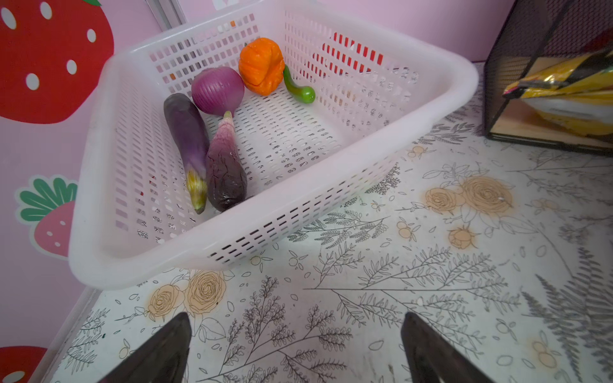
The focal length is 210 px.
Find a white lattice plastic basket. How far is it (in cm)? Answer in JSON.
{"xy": [316, 152], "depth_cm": 26.5}
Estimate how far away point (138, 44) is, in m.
0.298
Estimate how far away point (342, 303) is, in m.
0.174
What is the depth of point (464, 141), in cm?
24.5
